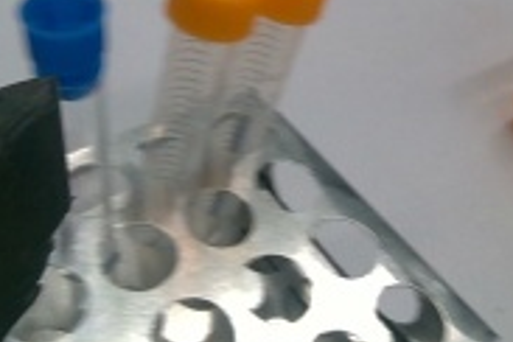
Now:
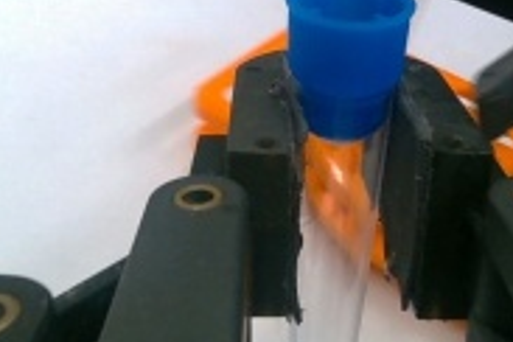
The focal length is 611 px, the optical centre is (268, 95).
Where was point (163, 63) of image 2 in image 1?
[470, 24]
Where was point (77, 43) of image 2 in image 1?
out of view
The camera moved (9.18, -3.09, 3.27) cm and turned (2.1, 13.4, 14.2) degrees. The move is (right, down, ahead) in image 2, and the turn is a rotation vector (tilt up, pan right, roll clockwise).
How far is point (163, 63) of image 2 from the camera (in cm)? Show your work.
Match in image 1: (470, 24)
Lens distortion: small
With the camera's turn undone = (470, 24) rotated by (-2.1, -13.4, -14.2) degrees = (302, 21)
Shift in x = 302 - 163 = 139 px
Pixels from centre = 302 - 268 = 34 px
Depth = (focal length × move right - pixels from centre × move ahead) / shift = (611 × 9.18 - 34 × 3.27) / 139 = (5608.98 - 111.18) / 139 = 5497.8 / 139 = 39.6 cm
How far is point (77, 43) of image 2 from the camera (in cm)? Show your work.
Match in image 1: out of view, so can't triangulate
Estimated depth ≈ 39.6 cm
